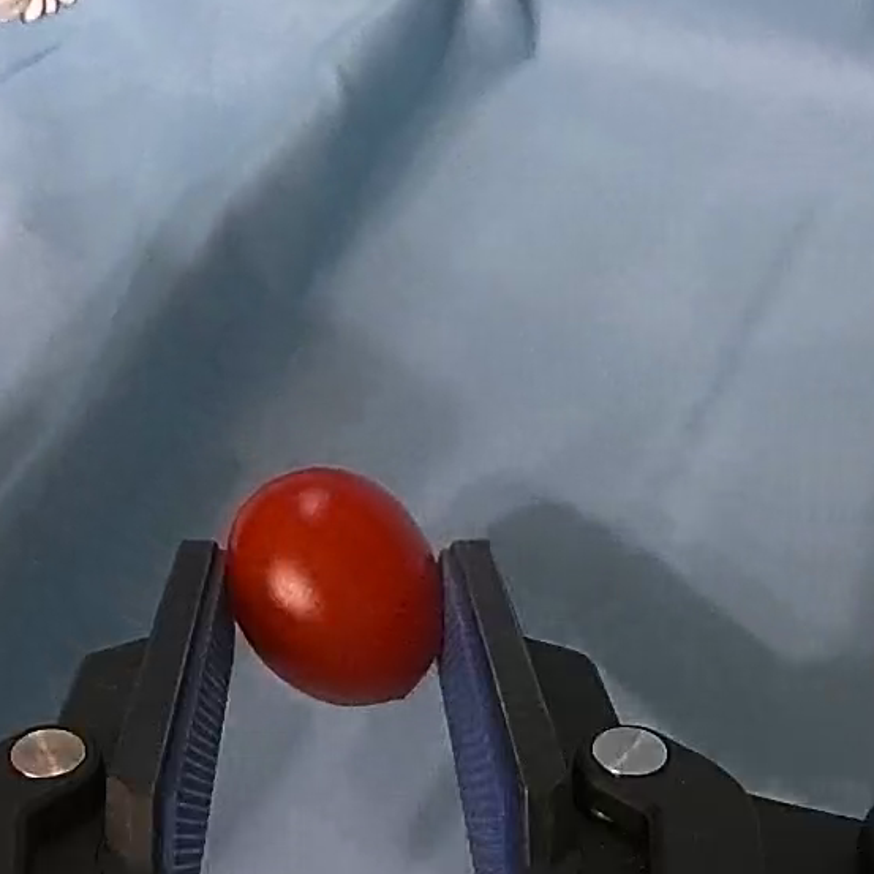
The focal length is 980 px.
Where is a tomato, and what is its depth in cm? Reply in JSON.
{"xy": [334, 579], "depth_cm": 10.7}
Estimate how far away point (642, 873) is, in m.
0.066
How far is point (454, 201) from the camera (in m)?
0.214
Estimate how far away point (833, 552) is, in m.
0.147
